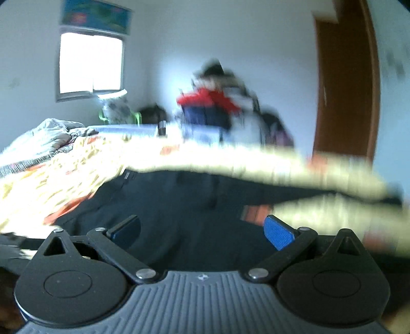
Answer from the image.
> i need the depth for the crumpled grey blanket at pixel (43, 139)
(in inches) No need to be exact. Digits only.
35
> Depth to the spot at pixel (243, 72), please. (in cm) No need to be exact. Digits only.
229
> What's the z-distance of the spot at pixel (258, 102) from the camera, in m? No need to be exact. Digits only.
2.32
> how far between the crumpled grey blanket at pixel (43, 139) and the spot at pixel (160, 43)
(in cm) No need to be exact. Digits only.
260
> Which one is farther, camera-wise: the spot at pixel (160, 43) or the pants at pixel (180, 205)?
spot at pixel (160, 43)
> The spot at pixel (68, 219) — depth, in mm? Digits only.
311
